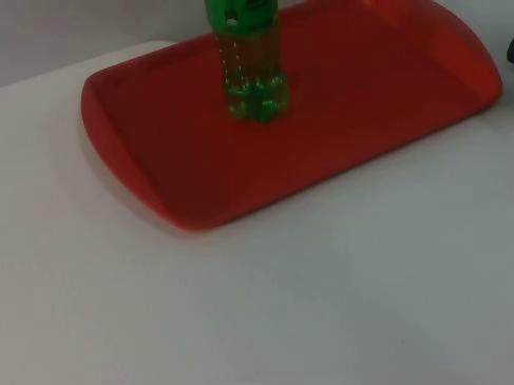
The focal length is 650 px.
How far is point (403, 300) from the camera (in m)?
0.481
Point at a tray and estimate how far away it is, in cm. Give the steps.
Position in the image: (348, 116)
Endpoints: (108, 167), (470, 29)
Span in pixels = sqrt((470 - 108)^2 + (167 - 29)^2) = 387 px
Physical span: about 37.9 cm
Distance from the camera = focal length * physical span / span in pixels = 650 * 37.9 / 387 = 63.7 cm
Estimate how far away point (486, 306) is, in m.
0.477
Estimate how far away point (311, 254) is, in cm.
51.1
